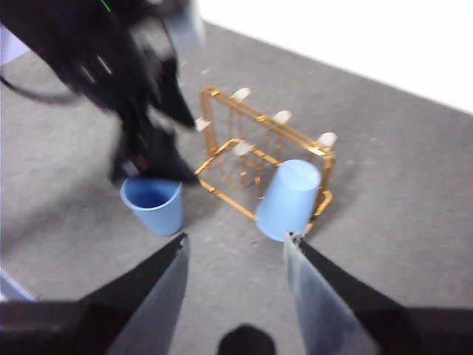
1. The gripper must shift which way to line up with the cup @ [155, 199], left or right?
left
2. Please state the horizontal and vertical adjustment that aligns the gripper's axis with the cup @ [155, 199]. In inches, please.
left: 5.6, down: 6.3
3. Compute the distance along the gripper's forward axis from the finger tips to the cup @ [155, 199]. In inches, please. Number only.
15.0
